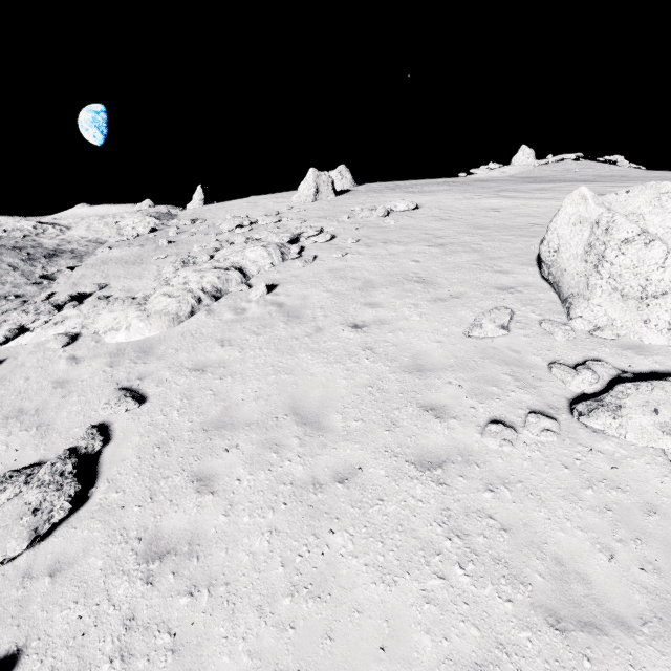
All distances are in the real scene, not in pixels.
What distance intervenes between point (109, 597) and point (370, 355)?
579cm

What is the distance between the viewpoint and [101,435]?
666 cm

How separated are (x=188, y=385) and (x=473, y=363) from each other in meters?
6.34

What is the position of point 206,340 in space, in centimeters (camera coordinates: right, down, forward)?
(-360, 13, 933)

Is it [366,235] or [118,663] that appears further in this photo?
[366,235]

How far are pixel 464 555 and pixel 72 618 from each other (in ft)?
16.4

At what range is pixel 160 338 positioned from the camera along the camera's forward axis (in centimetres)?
981

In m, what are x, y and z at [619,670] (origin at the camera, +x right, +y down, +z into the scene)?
(2.73, 3.22, 3.22)

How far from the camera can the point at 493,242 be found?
486 inches

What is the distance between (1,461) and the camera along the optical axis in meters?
6.60

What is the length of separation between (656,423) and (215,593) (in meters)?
6.42

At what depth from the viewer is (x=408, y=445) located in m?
5.57

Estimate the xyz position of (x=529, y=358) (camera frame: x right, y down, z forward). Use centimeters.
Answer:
(397, 46, 685)

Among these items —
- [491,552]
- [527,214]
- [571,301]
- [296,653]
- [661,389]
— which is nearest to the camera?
[296,653]

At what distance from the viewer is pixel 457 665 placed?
3.41m

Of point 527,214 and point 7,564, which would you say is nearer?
point 7,564

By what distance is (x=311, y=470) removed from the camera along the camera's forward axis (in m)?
5.45

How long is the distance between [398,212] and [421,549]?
17394 millimetres

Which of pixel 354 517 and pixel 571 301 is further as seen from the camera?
pixel 571 301

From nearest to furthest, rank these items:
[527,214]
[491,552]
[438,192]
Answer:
1. [491,552]
2. [527,214]
3. [438,192]

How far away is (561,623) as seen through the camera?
11.6 feet

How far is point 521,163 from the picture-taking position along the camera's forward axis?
48125 mm

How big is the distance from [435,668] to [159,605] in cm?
332
